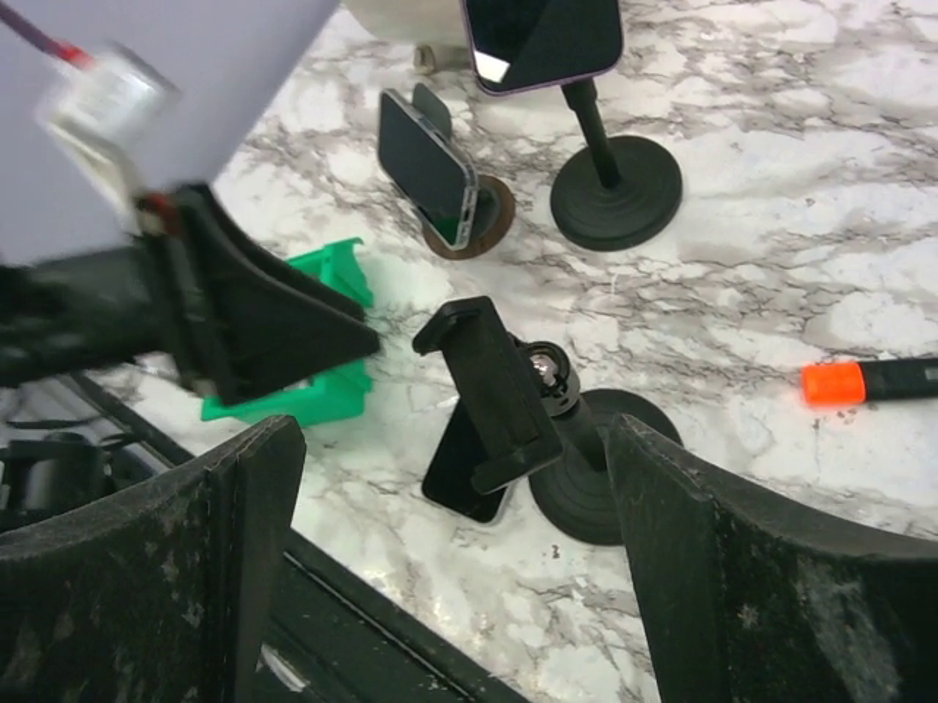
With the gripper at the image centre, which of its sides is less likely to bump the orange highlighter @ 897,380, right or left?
left
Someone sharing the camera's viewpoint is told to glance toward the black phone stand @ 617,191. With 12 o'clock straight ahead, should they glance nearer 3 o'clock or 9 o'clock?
3 o'clock
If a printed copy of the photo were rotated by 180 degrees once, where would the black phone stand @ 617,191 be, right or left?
left
